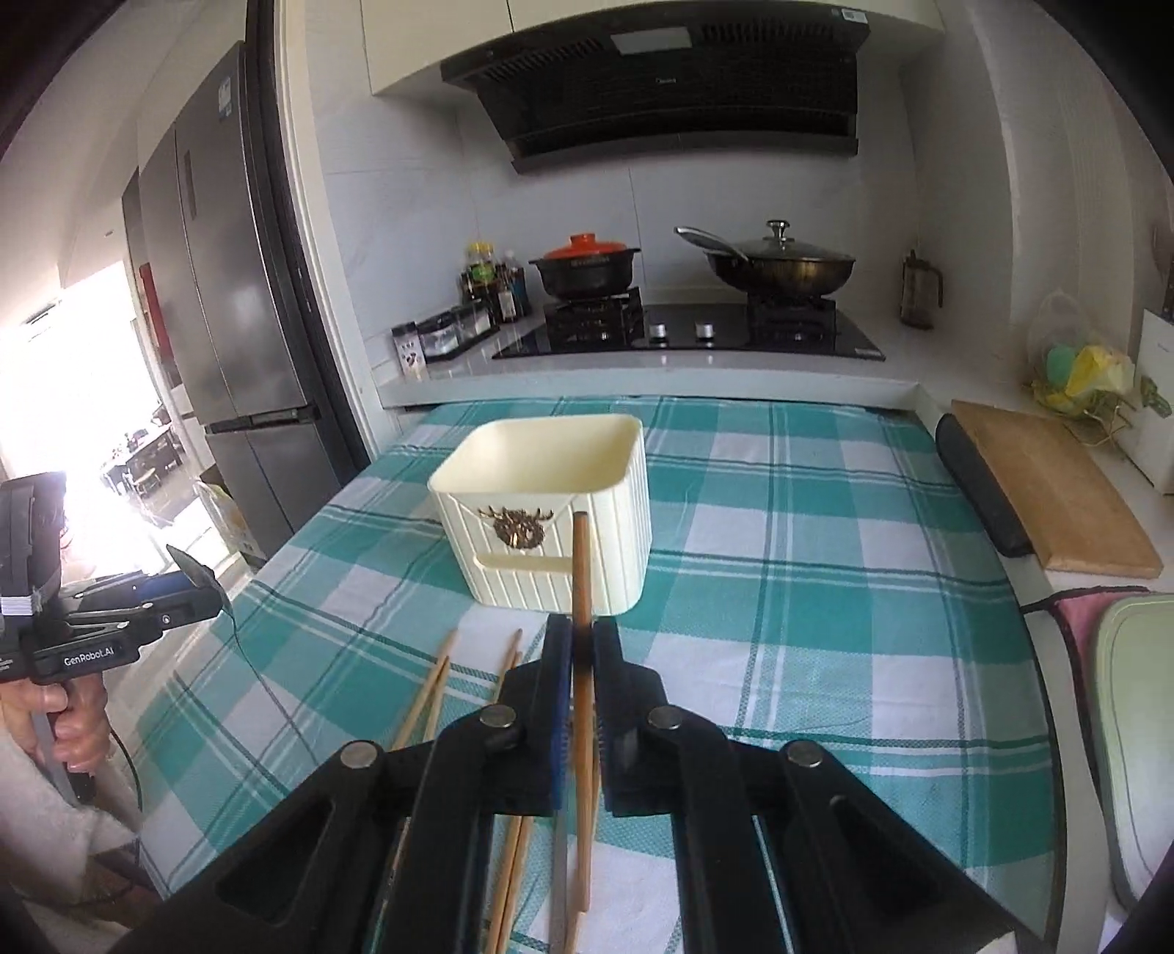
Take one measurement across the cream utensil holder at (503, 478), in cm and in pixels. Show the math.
True span ≈ 18.0 cm
Edges: (534, 418), (545, 611)
Span in the image = √((545 - 534)² + (611 - 418)²) = 193 px
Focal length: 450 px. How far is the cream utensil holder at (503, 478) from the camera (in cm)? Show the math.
Distance from the camera = focal length · true span / span in the image = 450 · 18.0 / 193 = 42.0 cm
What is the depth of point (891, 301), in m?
0.895
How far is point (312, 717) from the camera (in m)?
0.313
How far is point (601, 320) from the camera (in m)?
0.913
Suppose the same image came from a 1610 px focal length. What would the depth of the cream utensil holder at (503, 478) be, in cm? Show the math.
Distance from the camera = focal length · true span / span in the image = 1610 · 18.0 / 193 = 150.2 cm
